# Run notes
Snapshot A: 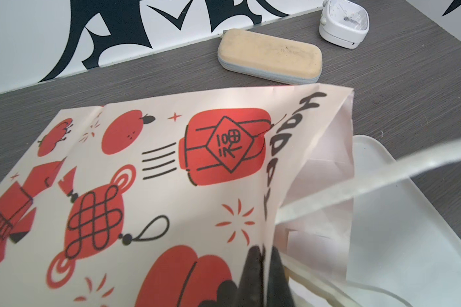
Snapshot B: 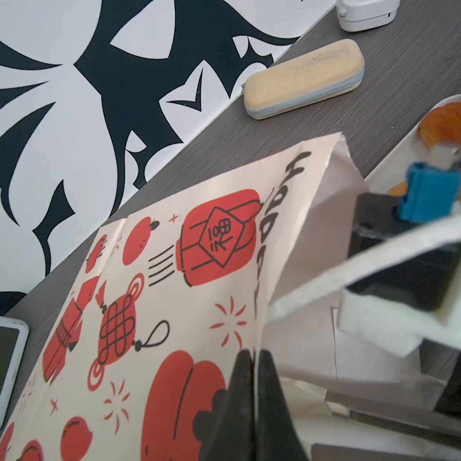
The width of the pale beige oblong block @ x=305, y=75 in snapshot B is 7.0 centimetres.
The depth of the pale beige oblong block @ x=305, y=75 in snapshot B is 36.6 centimetres.
